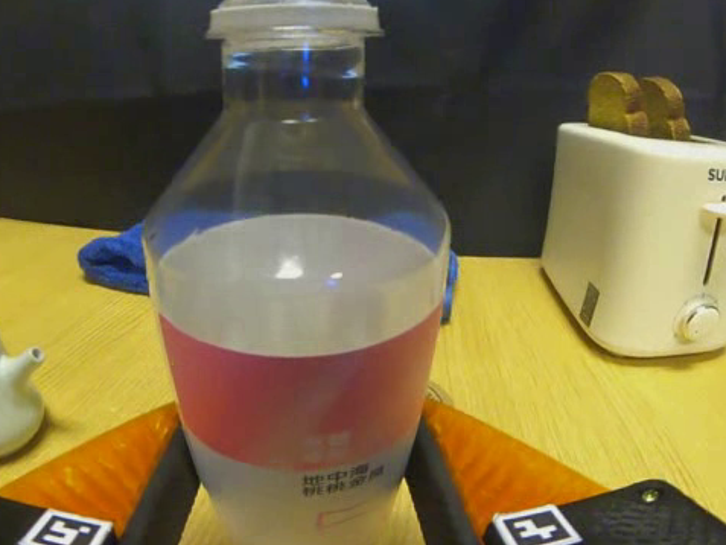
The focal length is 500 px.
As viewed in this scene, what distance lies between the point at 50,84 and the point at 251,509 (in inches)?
21.85

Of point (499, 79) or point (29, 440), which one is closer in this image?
point (29, 440)

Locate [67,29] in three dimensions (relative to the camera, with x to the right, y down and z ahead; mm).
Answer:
(-326, -298, 399)

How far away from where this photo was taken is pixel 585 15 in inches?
15.63

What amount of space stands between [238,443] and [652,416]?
0.252 meters

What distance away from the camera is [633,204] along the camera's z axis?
0.258 m

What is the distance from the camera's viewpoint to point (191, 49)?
1.358 ft

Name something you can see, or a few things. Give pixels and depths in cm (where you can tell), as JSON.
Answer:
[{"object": "desk", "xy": [690, 427]}, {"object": "toaster", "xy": [659, 256], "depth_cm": 25.3}, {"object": "water bottle", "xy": [296, 274]}]

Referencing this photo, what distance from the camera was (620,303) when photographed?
11.07 inches

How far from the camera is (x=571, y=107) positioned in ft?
1.438

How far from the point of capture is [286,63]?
2.66 inches

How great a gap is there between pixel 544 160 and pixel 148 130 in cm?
41.8

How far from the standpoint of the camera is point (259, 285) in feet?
0.229

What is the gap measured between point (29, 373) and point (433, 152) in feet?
1.332

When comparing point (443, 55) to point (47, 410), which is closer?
point (47, 410)

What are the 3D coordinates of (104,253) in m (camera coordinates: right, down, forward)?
(-0.218, -0.012, 0.370)

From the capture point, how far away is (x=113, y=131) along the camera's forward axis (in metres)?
0.456

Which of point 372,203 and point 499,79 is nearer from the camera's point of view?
point 372,203
